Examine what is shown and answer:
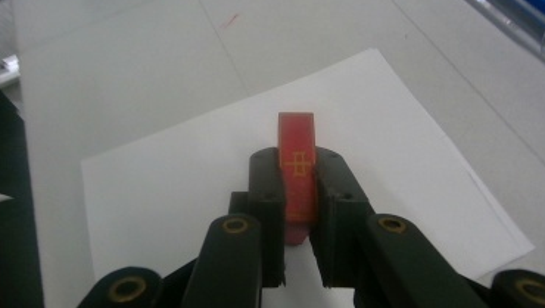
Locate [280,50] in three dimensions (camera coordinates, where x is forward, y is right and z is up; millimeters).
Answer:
(163, 4, 52)

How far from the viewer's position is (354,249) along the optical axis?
0.076 m

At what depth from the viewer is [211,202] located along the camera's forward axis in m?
0.132

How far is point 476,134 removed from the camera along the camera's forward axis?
136 mm

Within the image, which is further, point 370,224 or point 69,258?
point 69,258

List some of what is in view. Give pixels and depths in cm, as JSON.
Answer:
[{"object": "red block", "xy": [296, 170], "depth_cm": 9.4}]

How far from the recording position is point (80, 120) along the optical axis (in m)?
0.156

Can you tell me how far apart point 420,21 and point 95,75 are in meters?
0.171

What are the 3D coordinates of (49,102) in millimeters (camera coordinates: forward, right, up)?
(162, -115, 27)

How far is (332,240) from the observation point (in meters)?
0.076

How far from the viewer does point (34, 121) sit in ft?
0.516

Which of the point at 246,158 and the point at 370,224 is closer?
the point at 370,224

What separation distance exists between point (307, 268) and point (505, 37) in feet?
0.474

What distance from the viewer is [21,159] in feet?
0.732

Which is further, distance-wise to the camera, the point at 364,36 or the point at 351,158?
the point at 364,36

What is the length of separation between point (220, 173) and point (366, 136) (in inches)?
2.55

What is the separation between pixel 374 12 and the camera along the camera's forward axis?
0.555 feet

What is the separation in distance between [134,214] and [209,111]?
0.057m
